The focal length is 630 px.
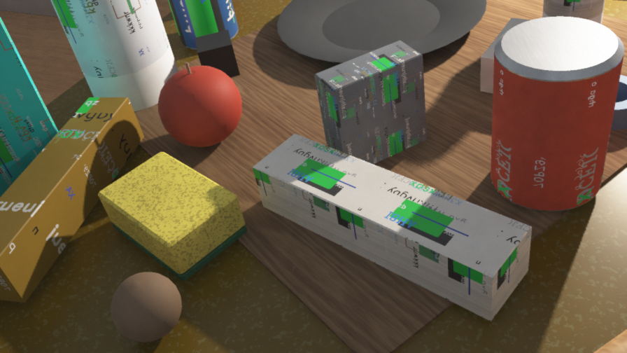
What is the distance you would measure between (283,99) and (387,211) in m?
0.227

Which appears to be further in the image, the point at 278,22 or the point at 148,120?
the point at 278,22

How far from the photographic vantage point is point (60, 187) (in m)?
0.468

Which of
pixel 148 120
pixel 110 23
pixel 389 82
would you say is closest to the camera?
pixel 389 82

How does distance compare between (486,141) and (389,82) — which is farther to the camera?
(486,141)

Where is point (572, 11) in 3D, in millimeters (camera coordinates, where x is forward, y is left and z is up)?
(579, -237, 151)

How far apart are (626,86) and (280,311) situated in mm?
320

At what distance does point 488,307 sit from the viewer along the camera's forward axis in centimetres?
36.1

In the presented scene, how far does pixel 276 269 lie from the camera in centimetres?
42.6

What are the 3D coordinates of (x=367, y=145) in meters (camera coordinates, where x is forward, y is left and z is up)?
(0.480, -0.041, 0.024)

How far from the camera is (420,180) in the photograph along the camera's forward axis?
1.548ft

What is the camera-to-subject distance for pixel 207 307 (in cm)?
41.3

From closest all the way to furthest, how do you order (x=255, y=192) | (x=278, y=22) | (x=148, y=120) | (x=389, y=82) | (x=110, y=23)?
1. (x=389, y=82)
2. (x=255, y=192)
3. (x=110, y=23)
4. (x=148, y=120)
5. (x=278, y=22)

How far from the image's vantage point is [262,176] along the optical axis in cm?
44.9

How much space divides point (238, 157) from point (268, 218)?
0.084 meters

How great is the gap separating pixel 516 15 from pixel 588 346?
15.50 inches

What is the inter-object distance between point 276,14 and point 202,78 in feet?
0.834

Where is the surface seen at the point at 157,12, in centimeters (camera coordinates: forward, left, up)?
(59.9, 14.8, 15.5)

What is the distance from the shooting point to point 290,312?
400mm

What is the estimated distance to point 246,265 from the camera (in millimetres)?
437

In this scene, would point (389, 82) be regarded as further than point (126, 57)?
No

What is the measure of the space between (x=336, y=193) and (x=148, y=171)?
0.151 meters

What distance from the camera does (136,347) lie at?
0.397 meters
